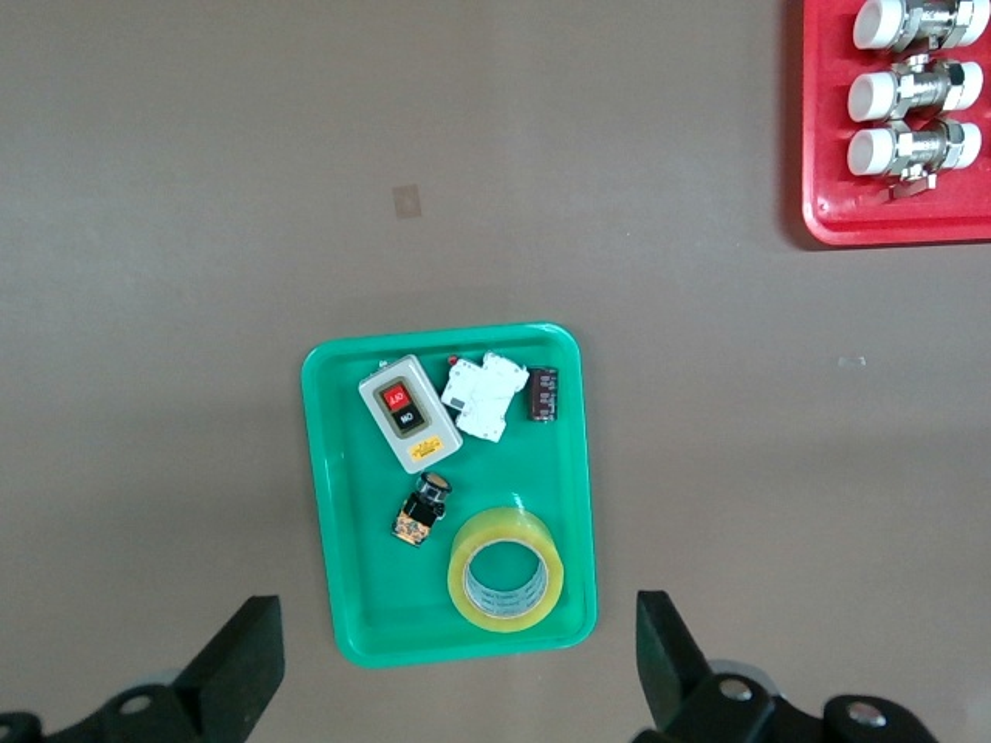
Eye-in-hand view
- If both sat the same distance from one lamp, which of the green tray at [397, 618] or the tape would cast the larger shadow?
- The green tray
- Suppose the green tray at [397, 618] exactly fills one box and the tape exactly fills another. Which box holds the green tray at [397, 618], the smaller box or the bigger box?
- The bigger box
